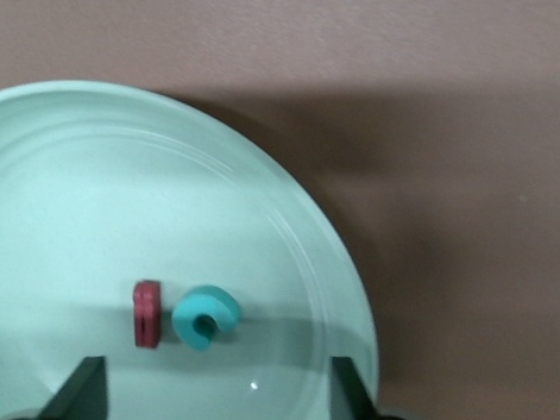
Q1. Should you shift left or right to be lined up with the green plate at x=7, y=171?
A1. left

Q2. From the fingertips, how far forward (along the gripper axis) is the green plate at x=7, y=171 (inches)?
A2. 0.5

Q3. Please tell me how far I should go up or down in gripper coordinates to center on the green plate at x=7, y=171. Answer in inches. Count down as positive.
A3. -2.8

